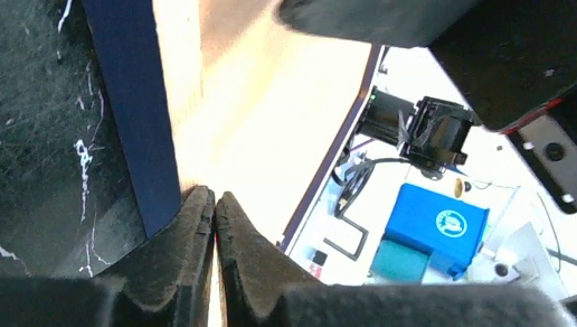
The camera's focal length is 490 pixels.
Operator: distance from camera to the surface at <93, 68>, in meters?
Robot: 0.105 m
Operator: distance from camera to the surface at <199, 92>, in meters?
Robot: 0.117 m
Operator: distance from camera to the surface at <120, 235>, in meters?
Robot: 0.151 m
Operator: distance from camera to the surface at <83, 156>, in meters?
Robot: 0.115 m
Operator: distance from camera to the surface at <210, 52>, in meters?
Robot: 0.145 m
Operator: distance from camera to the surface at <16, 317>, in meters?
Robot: 0.030 m
